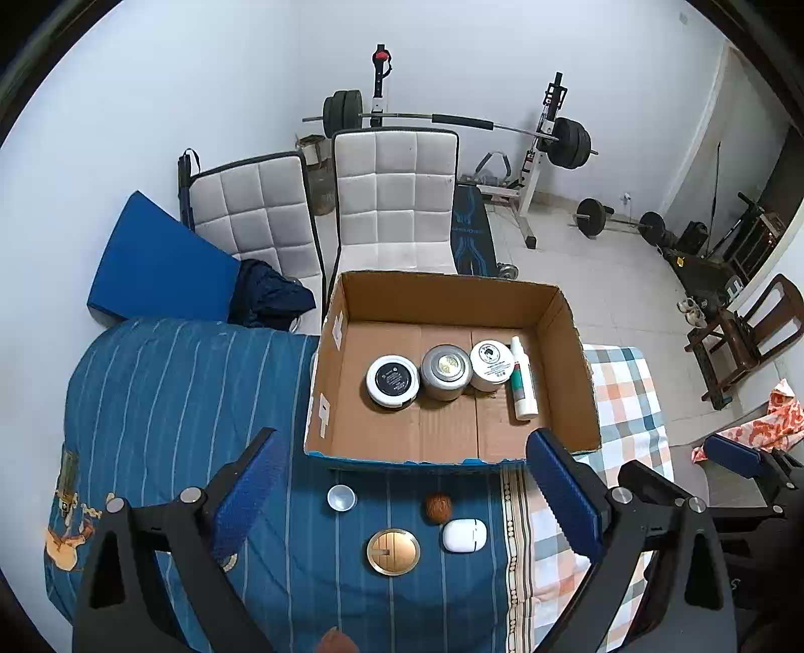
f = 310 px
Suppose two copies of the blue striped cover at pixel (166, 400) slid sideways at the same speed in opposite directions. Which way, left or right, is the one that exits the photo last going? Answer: right
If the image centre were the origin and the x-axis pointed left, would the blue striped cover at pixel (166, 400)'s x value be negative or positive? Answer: positive
